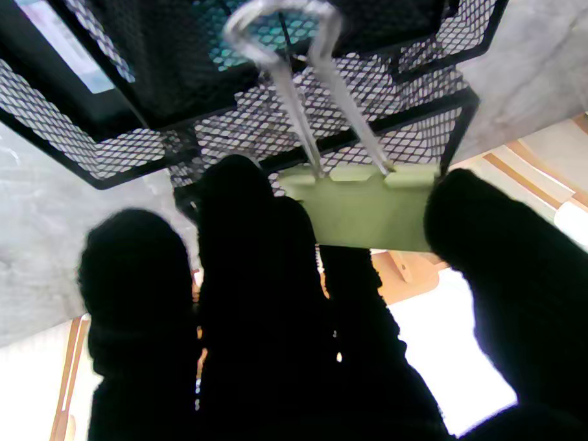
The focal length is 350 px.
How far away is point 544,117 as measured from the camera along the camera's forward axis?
34.2 cm

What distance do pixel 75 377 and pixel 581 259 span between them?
0.463 meters

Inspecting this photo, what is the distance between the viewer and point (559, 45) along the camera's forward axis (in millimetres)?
248

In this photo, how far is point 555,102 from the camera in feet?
1.049

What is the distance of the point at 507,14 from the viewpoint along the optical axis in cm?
20.9

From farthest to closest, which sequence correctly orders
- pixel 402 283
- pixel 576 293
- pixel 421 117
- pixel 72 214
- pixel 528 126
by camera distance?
pixel 528 126 > pixel 402 283 > pixel 72 214 > pixel 421 117 > pixel 576 293

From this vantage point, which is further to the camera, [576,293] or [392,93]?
[392,93]

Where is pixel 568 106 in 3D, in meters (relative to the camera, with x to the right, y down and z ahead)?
(0.284, -0.118, 0.336)

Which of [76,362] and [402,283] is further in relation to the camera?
[76,362]

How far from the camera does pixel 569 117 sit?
0.357 metres

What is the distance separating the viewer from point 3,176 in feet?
0.694

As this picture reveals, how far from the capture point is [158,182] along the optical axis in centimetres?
25.4

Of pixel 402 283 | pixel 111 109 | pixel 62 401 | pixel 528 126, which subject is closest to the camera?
pixel 111 109

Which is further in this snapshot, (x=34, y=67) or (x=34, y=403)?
(x=34, y=403)

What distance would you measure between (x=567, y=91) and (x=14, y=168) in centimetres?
43.4

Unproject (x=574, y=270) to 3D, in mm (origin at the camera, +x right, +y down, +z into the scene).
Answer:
(54, 10, 62)

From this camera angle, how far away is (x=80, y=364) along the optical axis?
400 millimetres

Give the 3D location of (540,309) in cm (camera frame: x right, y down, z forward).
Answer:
(4.6, 1.7, 6.1)

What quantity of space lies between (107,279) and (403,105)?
0.304 feet

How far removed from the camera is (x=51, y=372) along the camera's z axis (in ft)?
1.326

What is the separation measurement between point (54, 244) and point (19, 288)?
7.8cm

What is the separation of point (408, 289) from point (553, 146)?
0.231 meters
